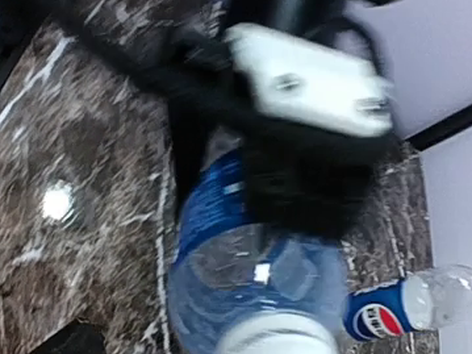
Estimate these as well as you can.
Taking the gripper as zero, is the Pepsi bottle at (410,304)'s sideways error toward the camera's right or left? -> right
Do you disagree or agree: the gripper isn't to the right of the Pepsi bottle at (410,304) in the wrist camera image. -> agree
